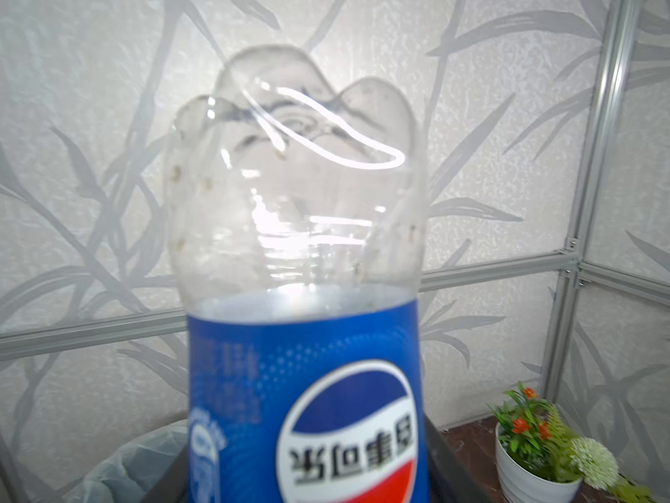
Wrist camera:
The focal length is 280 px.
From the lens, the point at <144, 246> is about 453 mm away.
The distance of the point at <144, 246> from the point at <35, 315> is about 199 mm.
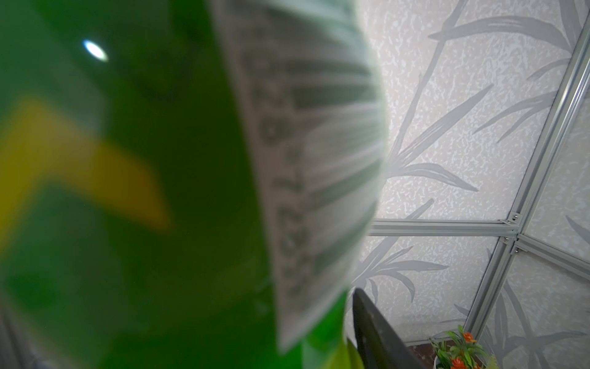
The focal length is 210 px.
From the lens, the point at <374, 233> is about 535 mm away.
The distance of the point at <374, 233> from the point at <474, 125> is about 339 mm.
